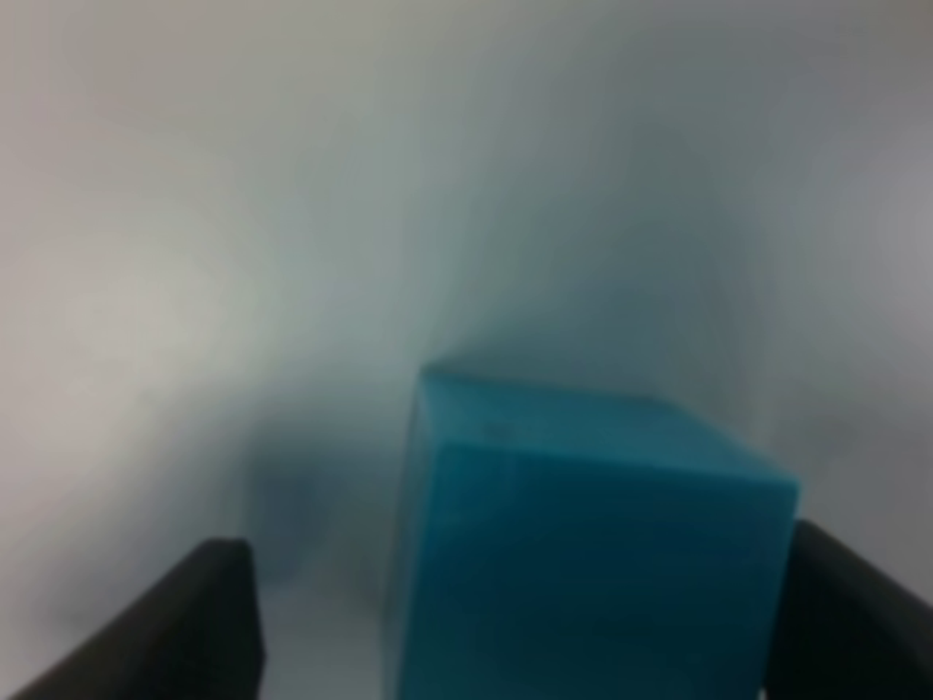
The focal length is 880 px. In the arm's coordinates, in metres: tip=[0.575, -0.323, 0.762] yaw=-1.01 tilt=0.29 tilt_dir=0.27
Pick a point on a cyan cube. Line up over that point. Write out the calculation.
Cyan cube: pixel (582, 538)
Where the gripper would land: (497, 581)
Error right in the image ≈ 0.006 m
Error up in the image ≈ 0.015 m
Image right, in the arm's axes = (cos(yaw), sin(yaw)) = (cos(-1.01), sin(-1.01)) = (0.532, -0.847)
Image up, in the arm's axes = (-sin(yaw), cos(yaw)) = (0.847, 0.532)
Move = error right × image right + error up × image up = 0.006 × (0.532, -0.847) + 0.015 × (0.847, 0.532) = (0.016, 0.003) m
Goal = tip + move = (0.575, -0.323) + (0.016, 0.003) = (0.591, -0.320) m
Length of the move = √(0.016² + 0.003²) = 0.016 m
Lined up to begin with (within 0.02 m)? 0.016 < 0.02, so yes
